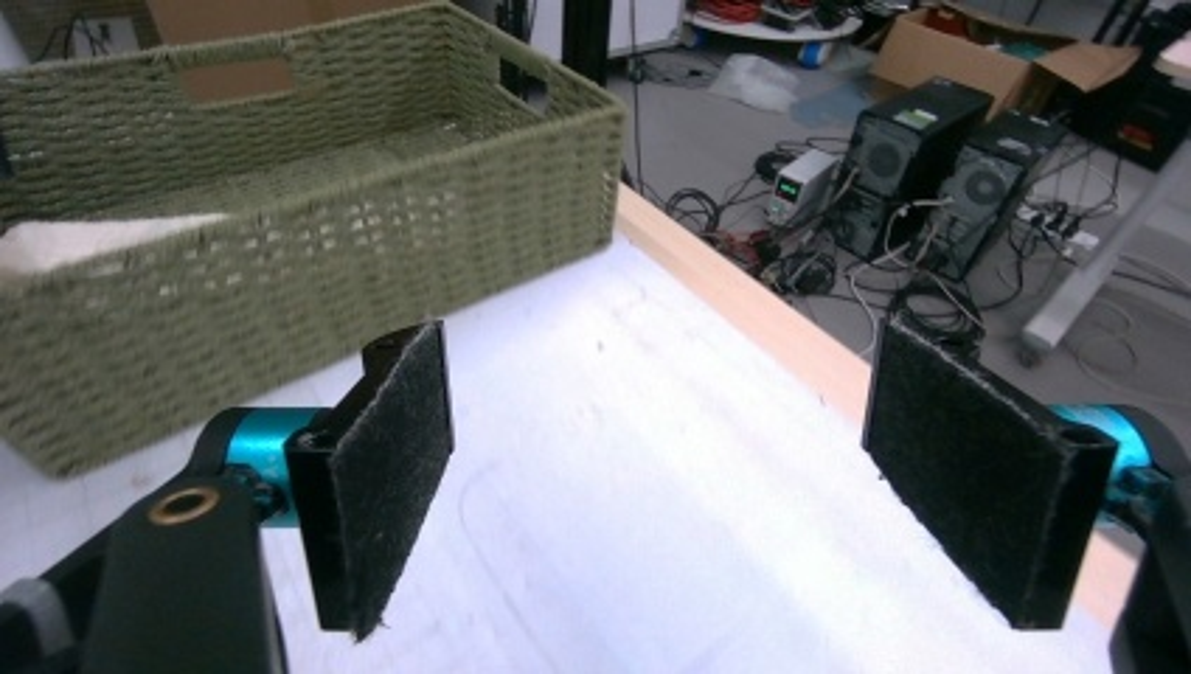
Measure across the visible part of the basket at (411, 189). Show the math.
True span ≈ 31.9 cm
Edges: (63, 268), (615, 181)
Apparent span = √((615 − 63)² + (268 − 181)²) = 559 px
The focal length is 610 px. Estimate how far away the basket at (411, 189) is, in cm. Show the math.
Depth = focal length × true span ÷ apparent span = 610 × 31.9 ÷ 559 = 34.8 cm
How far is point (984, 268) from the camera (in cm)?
163.2
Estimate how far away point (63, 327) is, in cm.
27.5
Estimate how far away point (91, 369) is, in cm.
29.4
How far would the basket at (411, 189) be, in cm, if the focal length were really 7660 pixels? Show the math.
Depth = focal length × true span ÷ apparent span = 7660 × 31.9 ÷ 559 = 437.1 cm
